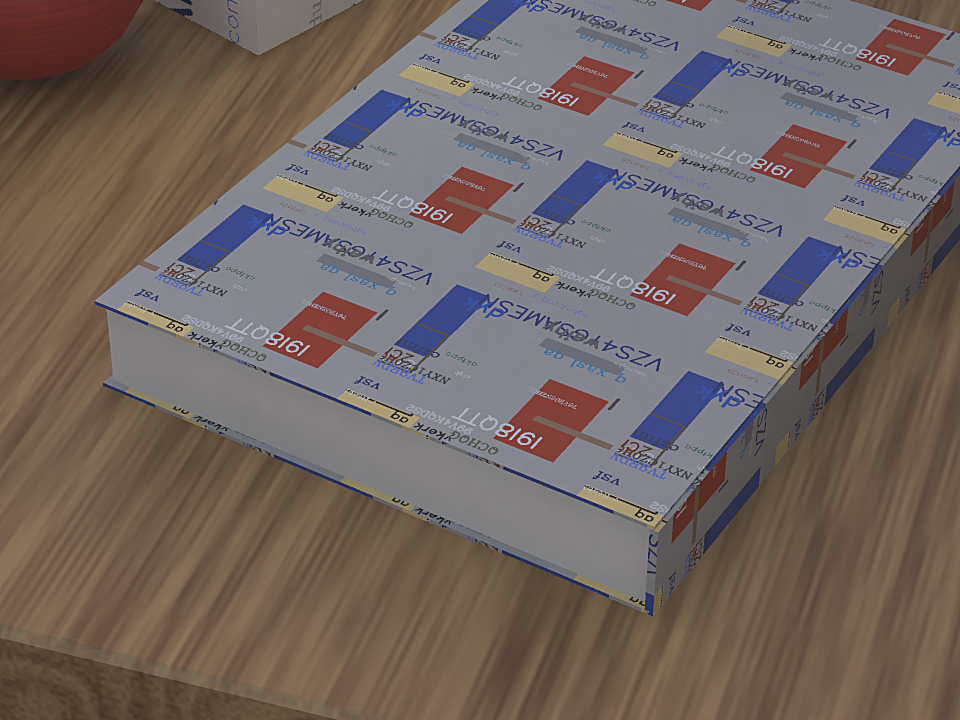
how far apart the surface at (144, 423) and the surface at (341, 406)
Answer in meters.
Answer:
0.053 m
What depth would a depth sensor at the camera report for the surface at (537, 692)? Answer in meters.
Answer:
0.532 m
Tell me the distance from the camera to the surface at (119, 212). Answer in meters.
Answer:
0.662 m
